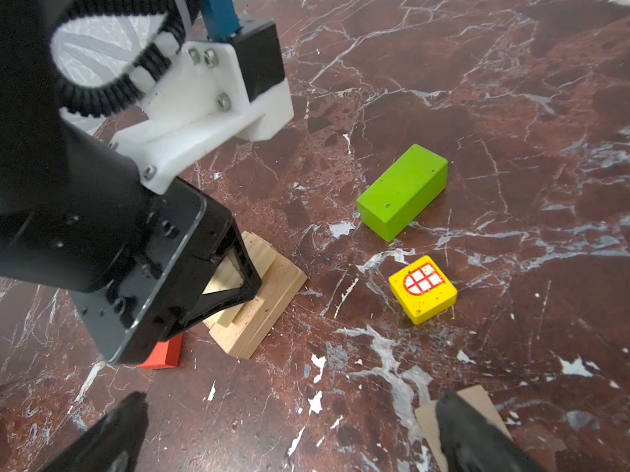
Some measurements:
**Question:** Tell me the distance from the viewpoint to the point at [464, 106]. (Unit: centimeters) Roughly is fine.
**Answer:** 27

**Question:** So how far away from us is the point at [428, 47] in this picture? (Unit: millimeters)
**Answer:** 317

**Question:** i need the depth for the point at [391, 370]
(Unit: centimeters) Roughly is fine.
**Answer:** 19

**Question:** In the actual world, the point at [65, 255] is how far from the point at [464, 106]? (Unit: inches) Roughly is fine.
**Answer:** 12

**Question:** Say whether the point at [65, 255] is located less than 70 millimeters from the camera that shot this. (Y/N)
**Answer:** N.

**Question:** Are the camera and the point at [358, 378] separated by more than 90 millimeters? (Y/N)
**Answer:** Y.

